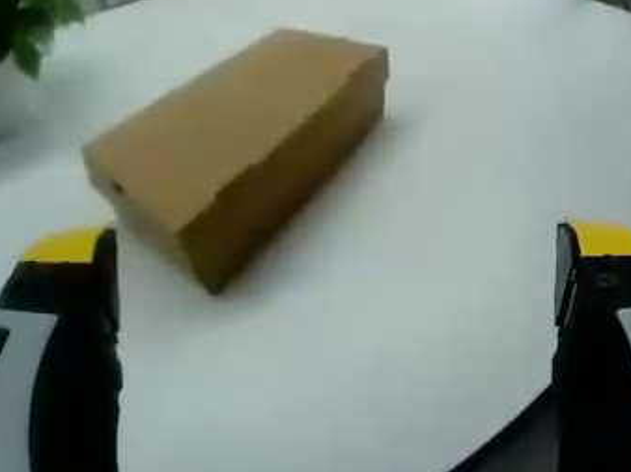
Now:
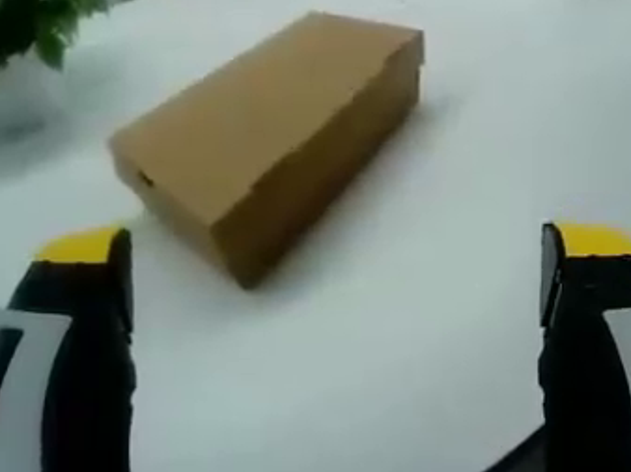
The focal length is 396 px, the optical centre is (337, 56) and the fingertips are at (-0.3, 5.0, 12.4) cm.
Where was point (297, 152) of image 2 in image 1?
[261, 163]
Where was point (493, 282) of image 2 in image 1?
[462, 288]
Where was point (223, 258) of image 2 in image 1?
[190, 264]
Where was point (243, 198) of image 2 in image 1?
[208, 207]
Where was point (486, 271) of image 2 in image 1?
[454, 278]
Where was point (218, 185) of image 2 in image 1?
[185, 193]
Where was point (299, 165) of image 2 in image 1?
[262, 175]
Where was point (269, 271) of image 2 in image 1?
[237, 276]
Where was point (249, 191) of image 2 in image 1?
[213, 199]
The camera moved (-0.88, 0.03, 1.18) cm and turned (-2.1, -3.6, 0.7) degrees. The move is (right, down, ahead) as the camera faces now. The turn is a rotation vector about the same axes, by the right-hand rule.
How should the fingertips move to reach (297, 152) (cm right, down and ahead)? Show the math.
Match in image 1: (261, 163)
Lens distortion: small
Corrected for the turn = (261, 163) rotated by (2.1, 3.6, -0.7) degrees = (288, 147)
Parallax in x = 288 − 297 = -9 px, too small to triangulate
Depth by eye ≈ 27.6 cm
Right of the camera ≈ -2.9 cm
Down from the camera ≈ 6.8 cm
Offset = (right, down, depth) − fingertips = (-2.9, 6.8, 27.6) − (-0.3, 5.0, 12.4) = (-2.6, 1.8, 15.2) cm
Would the fingertips close on that exact spot? no
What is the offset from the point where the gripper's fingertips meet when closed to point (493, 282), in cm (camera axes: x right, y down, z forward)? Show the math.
Match in image 1: (462, 288)
Lens distortion: too large to triangulate
Depth by eye ≈ 24.2 cm
Right of the camera ≈ 11.6 cm
Down from the camera ≈ 16.8 cm
Offset = (right, down, depth) − fingertips = (11.6, 16.8, 24.2) − (-0.3, 5.0, 12.4) = (11.9, 11.8, 11.8) cm
Would the fingertips close on that exact spot? no
